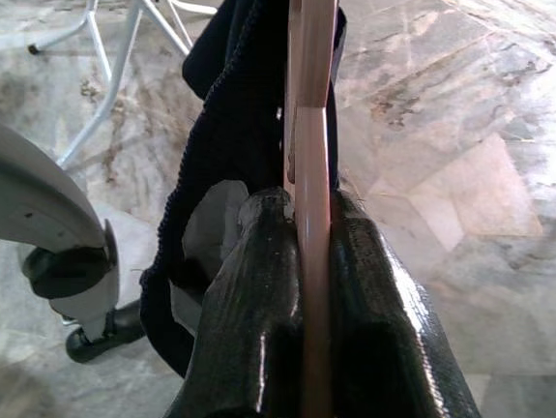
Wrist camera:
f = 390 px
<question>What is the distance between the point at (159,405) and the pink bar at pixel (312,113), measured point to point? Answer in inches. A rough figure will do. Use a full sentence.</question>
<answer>The pink bar at pixel (312,113) lies at a distance from the point at (159,405) of about 29 in.</answer>
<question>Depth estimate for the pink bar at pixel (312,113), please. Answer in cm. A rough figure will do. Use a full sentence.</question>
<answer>The pink bar at pixel (312,113) has a depth from the camera of 8 cm.</answer>
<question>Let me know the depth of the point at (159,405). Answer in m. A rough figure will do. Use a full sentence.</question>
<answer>The point at (159,405) has a depth from the camera of 0.68 m.</answer>
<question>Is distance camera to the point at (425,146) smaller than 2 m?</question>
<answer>Yes.</answer>
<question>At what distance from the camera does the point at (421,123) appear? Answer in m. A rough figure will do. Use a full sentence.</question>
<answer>From where the picture was taken, the point at (421,123) is about 1.09 m away.</answer>
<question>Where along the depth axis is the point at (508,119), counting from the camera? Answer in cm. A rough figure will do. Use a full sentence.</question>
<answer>Looking through the camera, the point at (508,119) is about 113 cm away.</answer>
